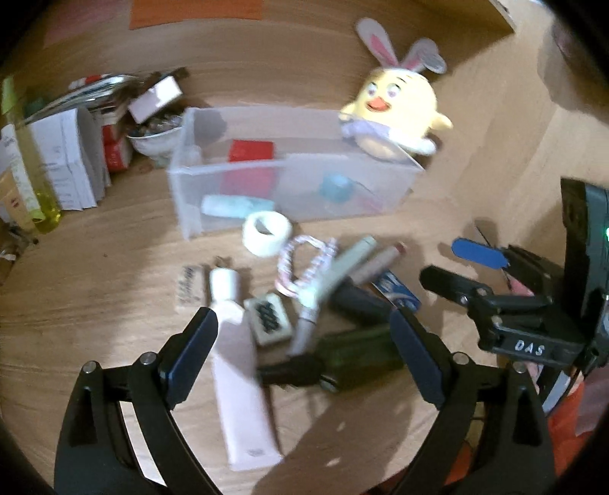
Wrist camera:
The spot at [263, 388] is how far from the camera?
Approximately 13.5 centimeters

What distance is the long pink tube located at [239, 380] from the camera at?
Approximately 12.5 centimeters

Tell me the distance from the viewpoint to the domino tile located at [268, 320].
Approximately 15.4 centimeters

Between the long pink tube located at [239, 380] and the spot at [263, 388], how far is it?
Approximately 2.0 centimeters

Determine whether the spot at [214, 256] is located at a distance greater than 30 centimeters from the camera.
Nope

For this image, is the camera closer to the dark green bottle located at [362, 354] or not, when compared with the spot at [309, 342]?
Yep

